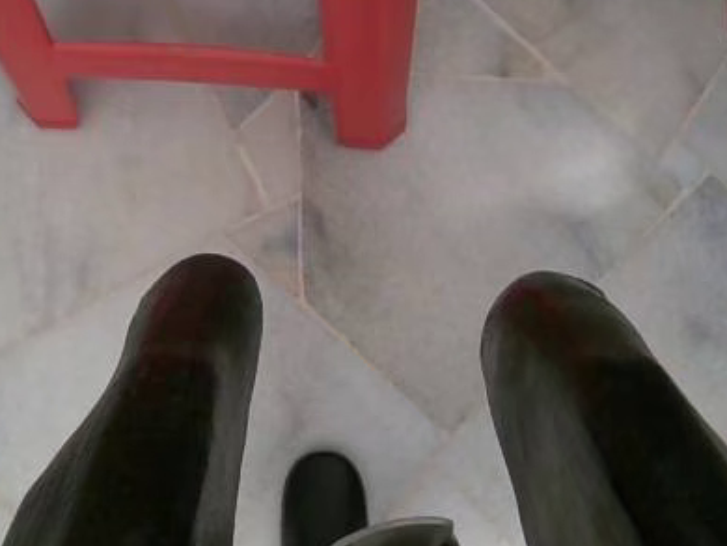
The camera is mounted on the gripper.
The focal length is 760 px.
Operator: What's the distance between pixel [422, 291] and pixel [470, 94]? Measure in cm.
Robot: 18.7
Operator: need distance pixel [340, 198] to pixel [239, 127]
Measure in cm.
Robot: 10.9
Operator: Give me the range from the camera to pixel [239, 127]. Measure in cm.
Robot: 67.0
